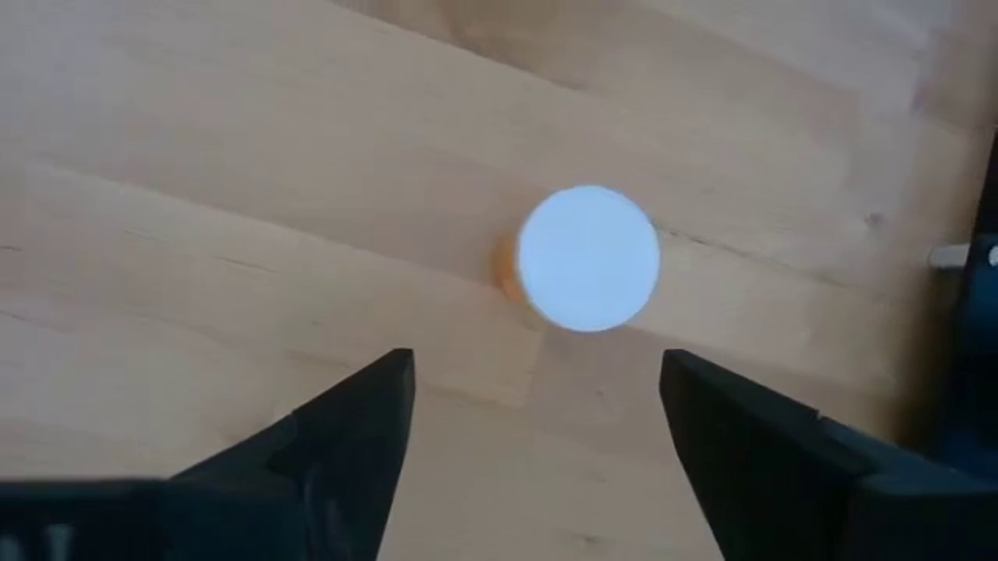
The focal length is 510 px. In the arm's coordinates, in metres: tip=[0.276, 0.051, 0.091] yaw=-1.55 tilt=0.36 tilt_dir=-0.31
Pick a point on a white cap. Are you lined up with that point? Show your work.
White cap: pixel (587, 242)
Where the gripper would land: (490, 316)
Gap right in the picture ≈ 0.022 m
Gap up in the picture ≈ 0.028 m
Picture right, in the arm's axes = (cos(yaw), sin(yaw)) = (cos(-1.55), sin(-1.55)) = (0.021, -1.000)
Picture up, in the arm's axes = (-sin(yaw), cos(yaw)) = (1.000, 0.021)
Move = gap right × picture right + gap up × picture up = 0.022 × (0.021, -1.000) + 0.028 × (1.000, 0.021) = (0.028, -0.021) m
Goal = tip + move = (0.276, 0.051) + (0.028, -0.021) = (0.304, 0.030) m
Distance to move = √(0.028² + (-0.021)²) = 0.035 m
Lined up (within 0.02 m)? 0.035 ≥ 0.02, so no
